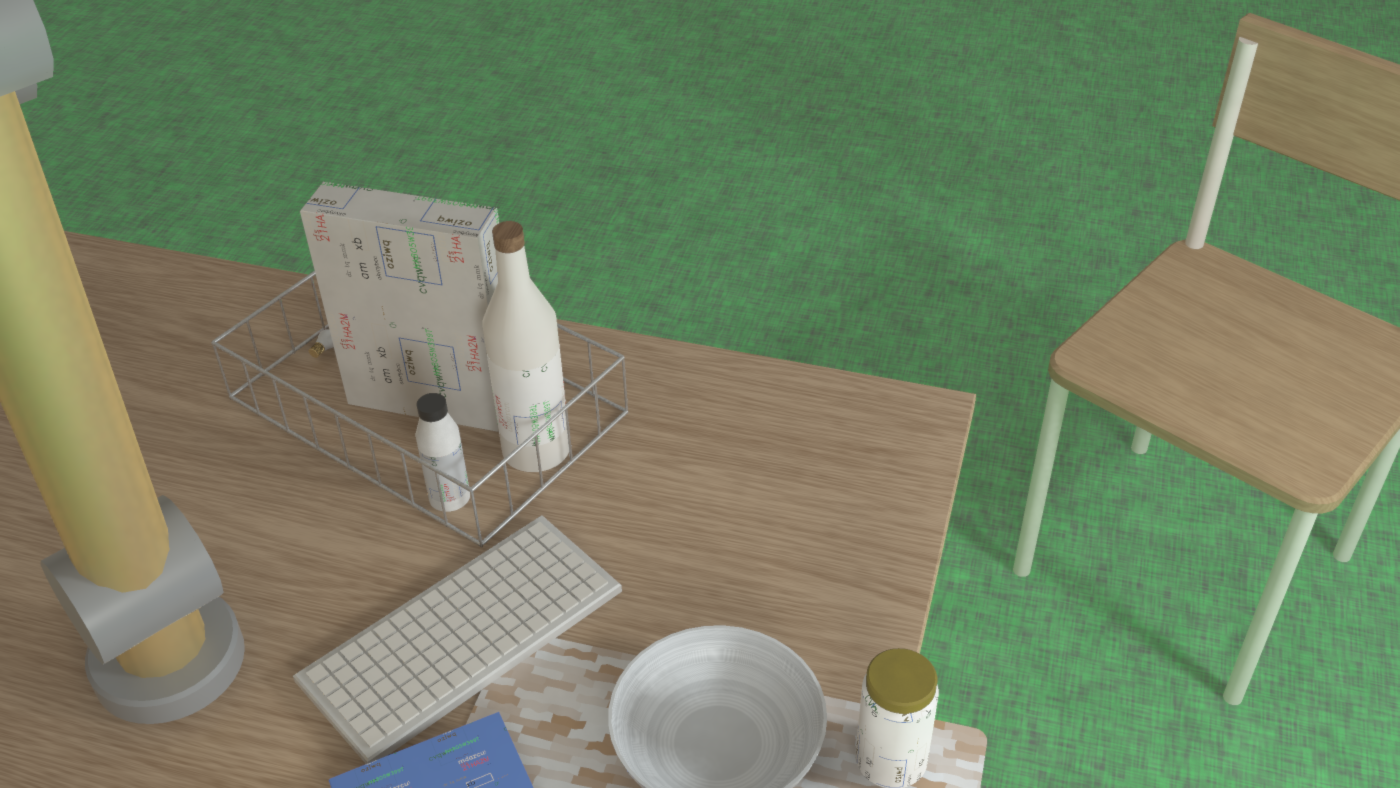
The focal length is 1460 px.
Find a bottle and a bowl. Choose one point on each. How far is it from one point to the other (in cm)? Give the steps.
Bottle: pixel (441, 452), depth ≈ 149.8 cm
Bowl: pixel (717, 712), depth ≈ 135.9 cm
Gap across the image ≈ 36.9 cm
Depth gap = 149.8 - 135.9 = 13.9 cm
Straight-line distance = √(gap across the image² + depth gap²) = √(36.9² + 13.9²) = 39.4 cm
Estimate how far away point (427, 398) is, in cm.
148.4
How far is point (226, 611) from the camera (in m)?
1.42
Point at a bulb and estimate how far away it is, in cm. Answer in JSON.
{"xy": [321, 343], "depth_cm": 173.5}
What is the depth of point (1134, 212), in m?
3.14
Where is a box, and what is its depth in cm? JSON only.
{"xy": [406, 297], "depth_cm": 153.9}
